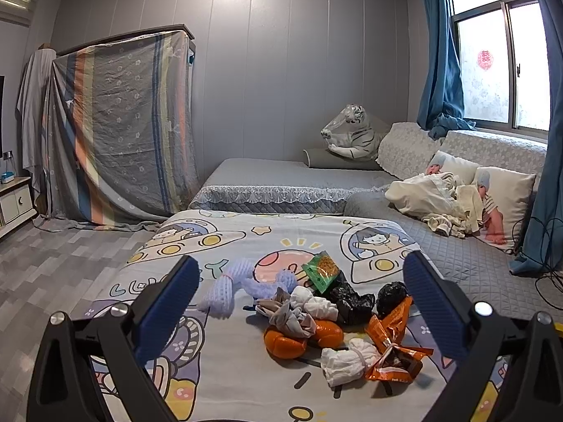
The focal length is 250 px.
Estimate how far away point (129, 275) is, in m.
0.419
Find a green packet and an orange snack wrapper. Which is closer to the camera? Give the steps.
Green packet: at (322, 270), depth: about 46.6 cm
Orange snack wrapper: at (400, 363), depth: about 24.9 cm
Depths: 24.9 < 46.6
Closer: orange snack wrapper
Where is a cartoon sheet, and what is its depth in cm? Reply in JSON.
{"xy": [216, 375], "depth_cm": 25.0}
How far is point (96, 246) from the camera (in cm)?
143.2
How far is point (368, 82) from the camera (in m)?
2.455
